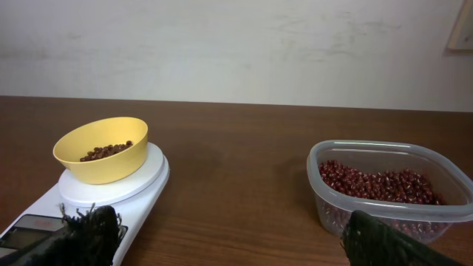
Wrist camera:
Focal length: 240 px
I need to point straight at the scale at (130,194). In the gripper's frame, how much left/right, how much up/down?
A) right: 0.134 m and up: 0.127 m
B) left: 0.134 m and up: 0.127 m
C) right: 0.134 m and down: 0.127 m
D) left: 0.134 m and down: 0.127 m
D
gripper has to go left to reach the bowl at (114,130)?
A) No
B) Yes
B
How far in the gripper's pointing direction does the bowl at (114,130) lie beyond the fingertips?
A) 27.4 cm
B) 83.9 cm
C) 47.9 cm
A
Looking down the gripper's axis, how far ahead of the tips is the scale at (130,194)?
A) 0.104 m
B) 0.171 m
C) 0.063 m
B
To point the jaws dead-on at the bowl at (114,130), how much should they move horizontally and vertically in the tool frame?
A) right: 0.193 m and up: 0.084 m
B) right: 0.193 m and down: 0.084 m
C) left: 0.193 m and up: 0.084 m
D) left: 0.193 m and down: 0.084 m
D
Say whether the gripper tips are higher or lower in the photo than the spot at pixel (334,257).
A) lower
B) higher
B
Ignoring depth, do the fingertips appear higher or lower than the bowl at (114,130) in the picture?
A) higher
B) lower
B
